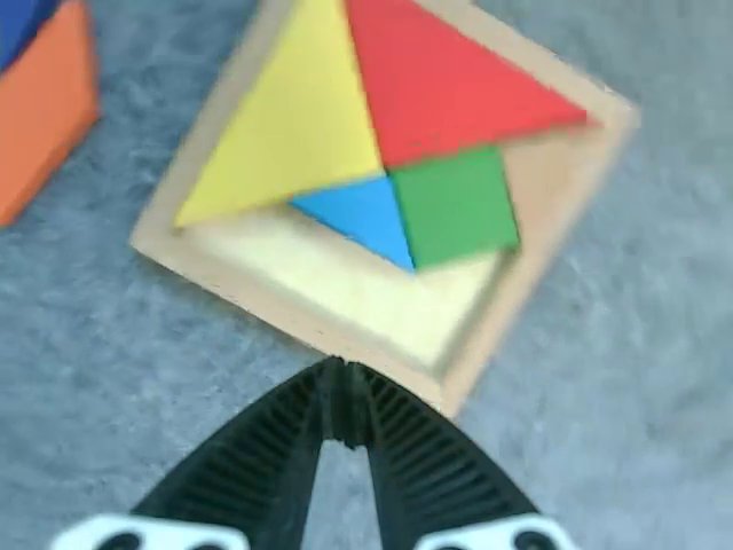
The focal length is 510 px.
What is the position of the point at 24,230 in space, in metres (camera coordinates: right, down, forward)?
(-0.116, -0.015, 0.169)

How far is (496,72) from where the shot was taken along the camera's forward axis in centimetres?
16.4

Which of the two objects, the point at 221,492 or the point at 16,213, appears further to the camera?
the point at 16,213

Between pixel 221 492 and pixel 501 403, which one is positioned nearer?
pixel 221 492

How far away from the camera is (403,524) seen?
0.080 m

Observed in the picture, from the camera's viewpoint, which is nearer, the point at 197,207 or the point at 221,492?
the point at 221,492

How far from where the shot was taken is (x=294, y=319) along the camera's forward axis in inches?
6.83

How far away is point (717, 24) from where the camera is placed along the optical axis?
0.174 meters

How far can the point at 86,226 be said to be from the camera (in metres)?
0.170

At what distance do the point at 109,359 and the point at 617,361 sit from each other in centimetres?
17.4

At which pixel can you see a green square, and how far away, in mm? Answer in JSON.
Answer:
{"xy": [452, 206], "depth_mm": 166}

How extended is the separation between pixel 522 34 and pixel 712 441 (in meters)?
0.157

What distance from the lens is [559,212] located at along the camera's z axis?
0.169 m

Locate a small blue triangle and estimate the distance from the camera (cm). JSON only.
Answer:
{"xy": [361, 215], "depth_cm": 16.4}

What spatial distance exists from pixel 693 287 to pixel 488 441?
3.52 inches

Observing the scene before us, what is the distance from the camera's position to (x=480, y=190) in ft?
0.544

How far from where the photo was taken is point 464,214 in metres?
0.166

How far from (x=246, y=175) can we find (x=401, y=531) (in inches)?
4.63

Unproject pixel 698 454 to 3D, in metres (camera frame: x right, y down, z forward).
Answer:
(0.114, 0.064, 0.185)

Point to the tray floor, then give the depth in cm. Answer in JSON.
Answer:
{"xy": [378, 304], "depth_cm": 17.5}
